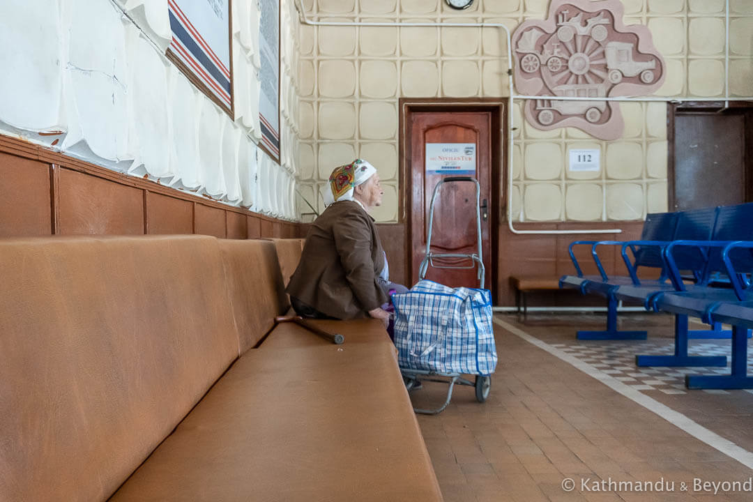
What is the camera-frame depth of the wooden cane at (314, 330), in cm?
227.5
